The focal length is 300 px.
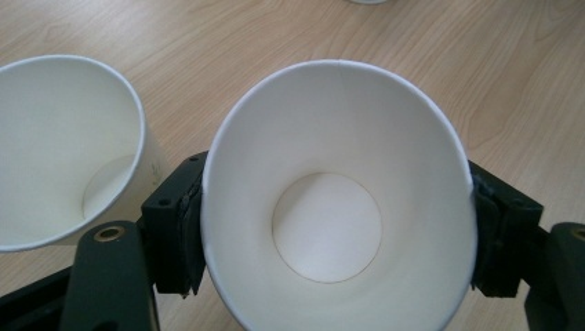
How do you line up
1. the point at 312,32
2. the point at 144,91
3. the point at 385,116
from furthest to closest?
the point at 312,32 → the point at 144,91 → the point at 385,116

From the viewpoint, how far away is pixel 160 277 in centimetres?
7.1

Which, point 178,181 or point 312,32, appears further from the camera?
point 312,32

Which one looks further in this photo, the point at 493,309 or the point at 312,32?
the point at 312,32

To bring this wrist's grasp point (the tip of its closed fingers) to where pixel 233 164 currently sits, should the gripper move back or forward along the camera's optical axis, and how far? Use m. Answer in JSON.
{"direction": "back", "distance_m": 0.024}

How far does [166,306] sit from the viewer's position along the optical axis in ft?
0.51

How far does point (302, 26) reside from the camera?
23.2cm

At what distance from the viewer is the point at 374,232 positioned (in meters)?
0.13

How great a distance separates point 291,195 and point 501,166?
0.15 m

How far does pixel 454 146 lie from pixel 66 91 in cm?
14.8

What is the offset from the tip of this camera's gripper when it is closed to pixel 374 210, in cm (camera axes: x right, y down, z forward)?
(2.6, 1.8, 2.0)

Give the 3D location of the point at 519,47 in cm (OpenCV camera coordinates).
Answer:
(18.3, -9.5, 23.9)

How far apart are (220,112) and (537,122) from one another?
0.23 m

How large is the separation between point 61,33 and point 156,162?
18.3cm

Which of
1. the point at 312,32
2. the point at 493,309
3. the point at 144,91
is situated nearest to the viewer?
the point at 493,309

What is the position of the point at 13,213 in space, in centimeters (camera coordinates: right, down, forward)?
(-11.3, 1.9, 12.0)

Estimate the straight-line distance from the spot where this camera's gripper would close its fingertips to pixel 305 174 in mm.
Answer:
30

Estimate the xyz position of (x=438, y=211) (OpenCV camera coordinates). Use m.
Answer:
(0.041, 0.013, 0.084)

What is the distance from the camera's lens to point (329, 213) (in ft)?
0.45

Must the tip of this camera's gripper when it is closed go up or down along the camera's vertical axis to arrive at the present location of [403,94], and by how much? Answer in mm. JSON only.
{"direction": "up", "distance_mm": 22}

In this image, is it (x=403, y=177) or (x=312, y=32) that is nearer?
(x=403, y=177)

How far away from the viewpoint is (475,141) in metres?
0.20

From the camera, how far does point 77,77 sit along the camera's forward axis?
0.396 ft

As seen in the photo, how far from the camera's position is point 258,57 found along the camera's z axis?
21.8 centimetres

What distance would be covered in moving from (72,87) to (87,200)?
0.08 metres

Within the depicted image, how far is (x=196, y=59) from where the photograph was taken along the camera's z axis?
21.4 centimetres

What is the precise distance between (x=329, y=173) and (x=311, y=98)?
0.182 ft
